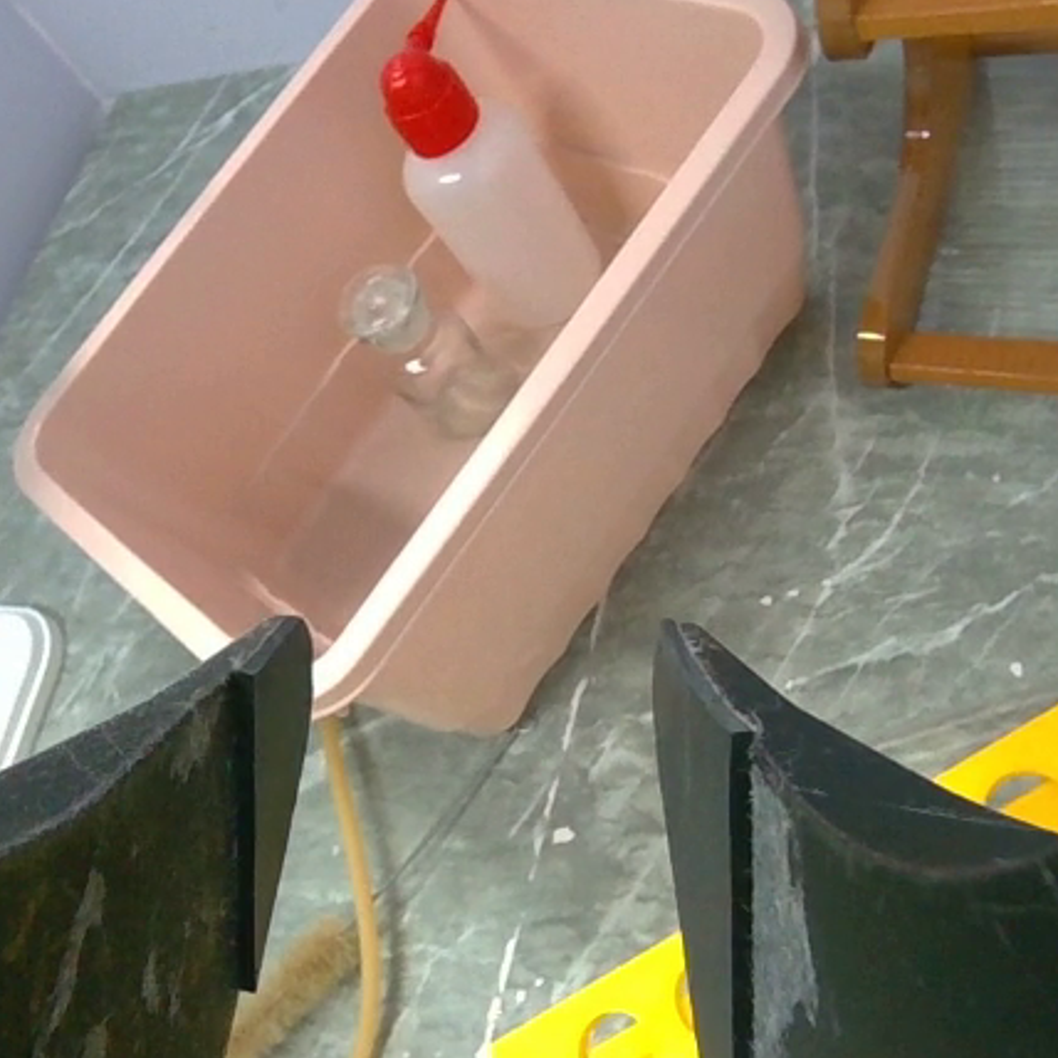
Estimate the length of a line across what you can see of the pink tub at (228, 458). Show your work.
True size: about 23.0 cm
Opposite edges: (235, 150), (689, 464)
Apparent size = sqrt((689 - 235)^2 + (464 - 150)^2) = 552 px
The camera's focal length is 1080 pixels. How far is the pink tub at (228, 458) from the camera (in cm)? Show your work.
Depth = focal length * true size / apparent size = 1080 * 23.0 / 552 = 45.0 cm
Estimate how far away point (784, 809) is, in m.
0.079
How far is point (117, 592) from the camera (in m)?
0.584
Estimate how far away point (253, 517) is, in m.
0.520
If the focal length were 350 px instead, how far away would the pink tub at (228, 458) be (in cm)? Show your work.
Depth = focal length * true size / apparent size = 350 * 23.0 / 552 = 14.6 cm
